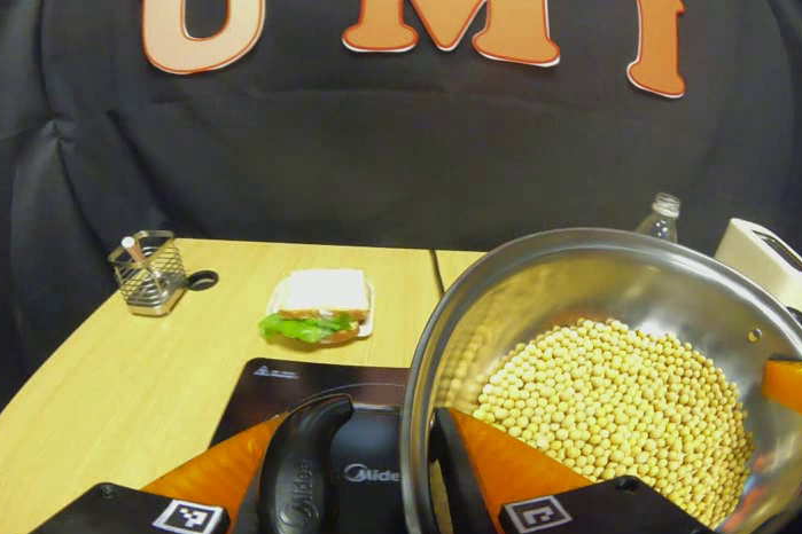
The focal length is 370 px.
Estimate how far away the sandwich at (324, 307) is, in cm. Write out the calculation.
True span ≈ 11.6 cm
Edge pixels: (274, 307), (370, 307)
Span in pixels = 370 - 274 = 96 px
Distance = focal length × true span / span in pixels = 370 × 11.6 / 96 = 44.7 cm
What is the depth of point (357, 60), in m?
0.51
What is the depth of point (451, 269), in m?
0.58
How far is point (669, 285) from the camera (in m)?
0.17
